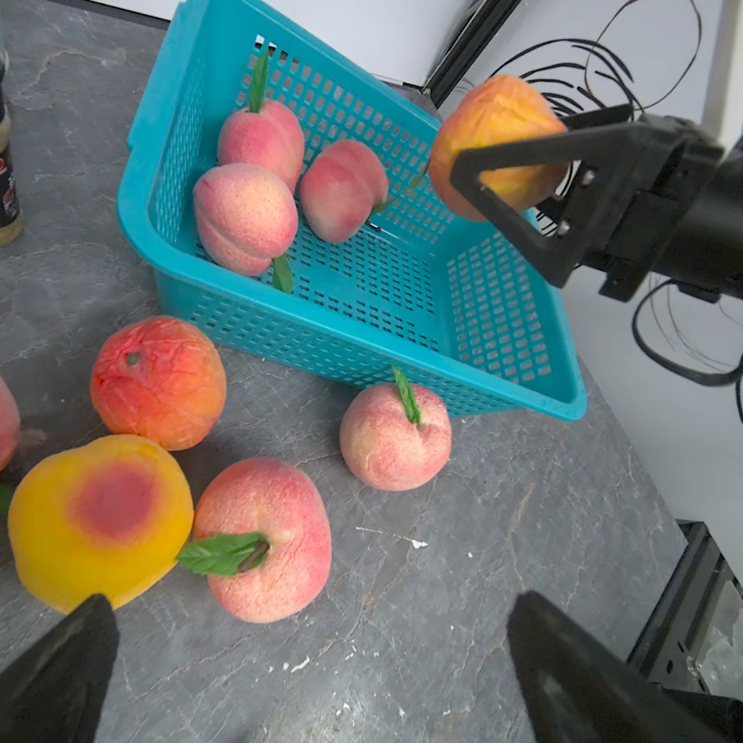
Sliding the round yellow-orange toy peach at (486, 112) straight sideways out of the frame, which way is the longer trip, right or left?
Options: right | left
left
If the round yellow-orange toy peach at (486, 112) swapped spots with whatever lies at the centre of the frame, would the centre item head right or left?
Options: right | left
right
